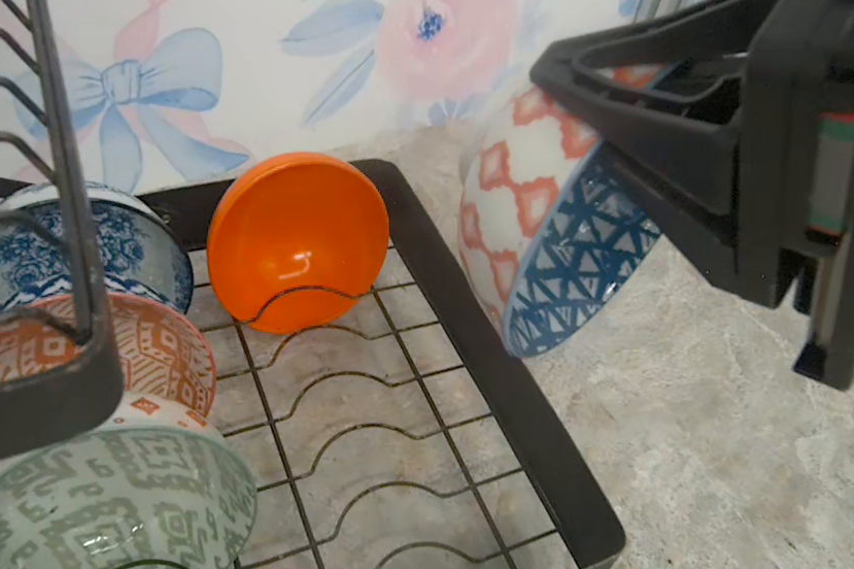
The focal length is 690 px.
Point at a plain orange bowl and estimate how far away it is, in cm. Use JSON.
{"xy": [297, 242], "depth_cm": 43.4}
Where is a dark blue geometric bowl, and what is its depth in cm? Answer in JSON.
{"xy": [565, 232], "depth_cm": 20.5}
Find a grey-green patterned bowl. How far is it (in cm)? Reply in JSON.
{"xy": [106, 531], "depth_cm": 32.9}
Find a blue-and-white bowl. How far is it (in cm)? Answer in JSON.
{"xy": [134, 250], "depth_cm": 36.4}
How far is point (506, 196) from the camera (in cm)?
20.7
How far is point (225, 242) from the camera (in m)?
0.39
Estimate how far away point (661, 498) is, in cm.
41.1
